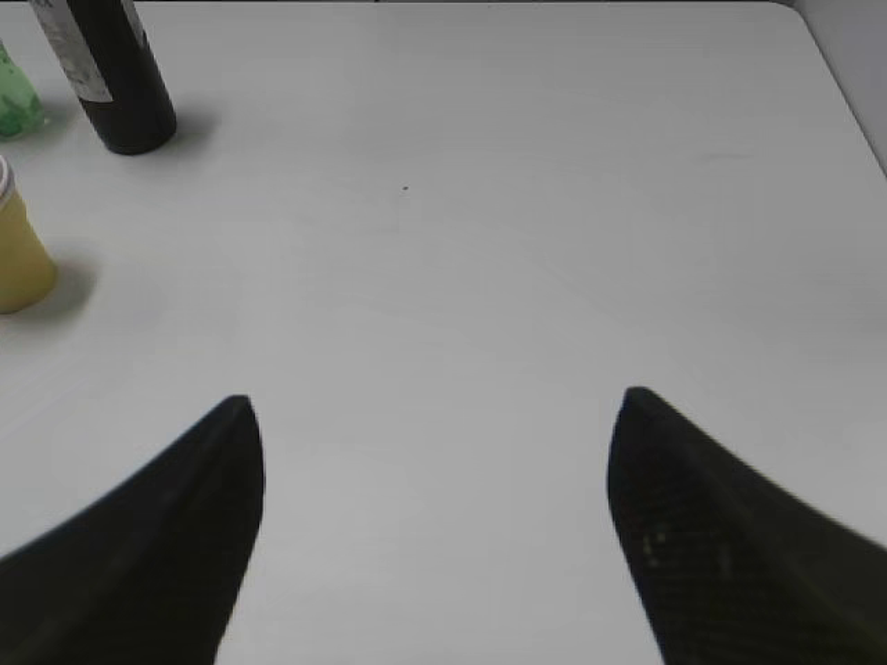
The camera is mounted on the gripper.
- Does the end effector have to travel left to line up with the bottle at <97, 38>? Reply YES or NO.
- YES
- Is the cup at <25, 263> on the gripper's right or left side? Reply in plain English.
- From the hand's current position, the cup at <25, 263> is to the left.
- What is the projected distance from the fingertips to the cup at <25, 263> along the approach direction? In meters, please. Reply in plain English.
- The along-axis distance from the fingertips to the cup at <25, 263> works out to 0.292 m.
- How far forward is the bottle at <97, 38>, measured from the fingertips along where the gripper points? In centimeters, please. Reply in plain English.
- Depth-wise, along the approach, the bottle at <97, 38> lies in front of the fingers by 38.2 cm.
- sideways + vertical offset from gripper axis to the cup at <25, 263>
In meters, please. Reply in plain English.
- The alignment correction needed for the cup at <25, 263> in the gripper's frame is 0.243 m to the left and 0.073 m down.
